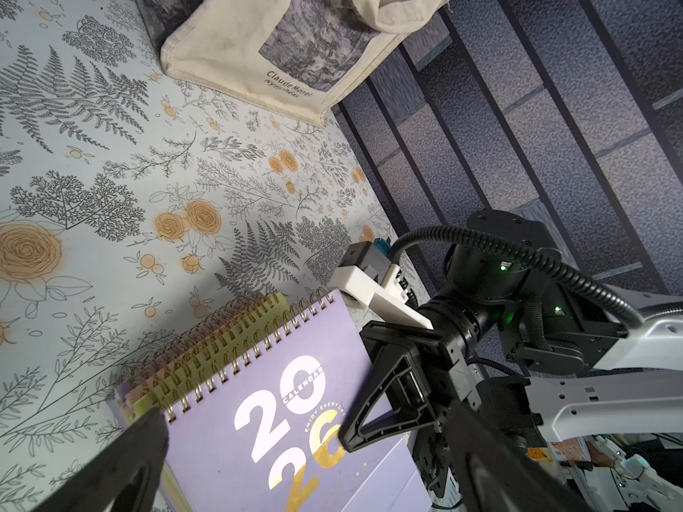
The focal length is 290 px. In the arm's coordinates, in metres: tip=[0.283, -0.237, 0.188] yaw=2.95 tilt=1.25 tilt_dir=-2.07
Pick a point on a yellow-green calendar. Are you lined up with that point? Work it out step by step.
Yellow-green calendar: at (201, 350)
Where the gripper would land, going straight down: (135, 456)
Gap right in the picture ≈ 0.014 m
Gap up in the picture ≈ 0.060 m
Picture right, in the arm's axes = (cos(yaw), sin(yaw)) = (cos(2.95), sin(2.95)) = (-0.982, 0.190)
Picture up, in the arm's axes = (-sin(yaw), cos(yaw)) = (-0.190, -0.982)
Move = gap right × picture right + gap up × picture up = 0.014 × (-0.982, 0.190) + 0.060 × (-0.190, -0.982) = (-0.025, -0.056) m
Goal = tip + move = (0.283, -0.237) + (-0.025, -0.056) = (0.258, -0.293) m
Length of the move = √((-0.025)² + (-0.056)²) = 0.061 m
Lined up (within 0.02 m)? 0.061 ≥ 0.02, so no
